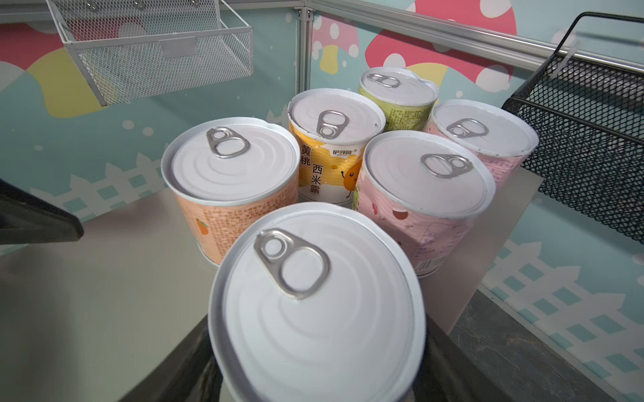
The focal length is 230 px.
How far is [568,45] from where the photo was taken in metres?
0.310

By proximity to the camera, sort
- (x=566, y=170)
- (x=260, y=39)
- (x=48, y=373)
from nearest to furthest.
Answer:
1. (x=48, y=373)
2. (x=566, y=170)
3. (x=260, y=39)

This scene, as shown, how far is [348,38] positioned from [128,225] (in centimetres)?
59.0

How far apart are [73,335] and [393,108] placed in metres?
0.252

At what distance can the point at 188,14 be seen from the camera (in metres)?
0.435

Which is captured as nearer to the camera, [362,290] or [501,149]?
[362,290]

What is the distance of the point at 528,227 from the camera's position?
1.429ft

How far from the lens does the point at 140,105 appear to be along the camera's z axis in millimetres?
480

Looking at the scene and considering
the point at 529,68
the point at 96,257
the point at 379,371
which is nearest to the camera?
the point at 379,371

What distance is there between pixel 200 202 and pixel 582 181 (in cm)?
34.9

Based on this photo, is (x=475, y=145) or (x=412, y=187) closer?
(x=412, y=187)

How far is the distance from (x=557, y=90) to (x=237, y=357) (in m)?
0.469

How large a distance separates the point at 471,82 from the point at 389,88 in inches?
12.15

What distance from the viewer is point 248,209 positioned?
0.112 m

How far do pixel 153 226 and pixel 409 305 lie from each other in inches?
6.90

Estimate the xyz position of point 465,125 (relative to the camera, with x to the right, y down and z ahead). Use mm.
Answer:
(115, -48, 175)

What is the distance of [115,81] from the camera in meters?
0.319

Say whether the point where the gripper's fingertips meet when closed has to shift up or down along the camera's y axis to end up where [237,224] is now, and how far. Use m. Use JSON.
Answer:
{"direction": "up", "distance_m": 0.035}

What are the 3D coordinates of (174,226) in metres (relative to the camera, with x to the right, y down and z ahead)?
(-0.105, 0.024, 0.167)

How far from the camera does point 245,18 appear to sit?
20.70 inches

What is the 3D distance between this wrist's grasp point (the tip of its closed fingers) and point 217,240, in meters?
0.068

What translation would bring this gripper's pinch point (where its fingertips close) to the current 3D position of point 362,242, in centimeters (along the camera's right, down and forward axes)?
(2.1, -3.0, 0.2)

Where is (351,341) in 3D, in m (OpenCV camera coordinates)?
(0.011, 0.045, 0.072)

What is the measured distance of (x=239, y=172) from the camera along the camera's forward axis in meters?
0.124

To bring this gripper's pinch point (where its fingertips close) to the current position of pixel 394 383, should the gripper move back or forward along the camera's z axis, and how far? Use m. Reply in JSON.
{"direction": "back", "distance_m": 0.030}

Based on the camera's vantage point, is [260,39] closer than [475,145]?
No

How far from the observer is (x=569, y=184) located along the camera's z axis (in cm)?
23.9
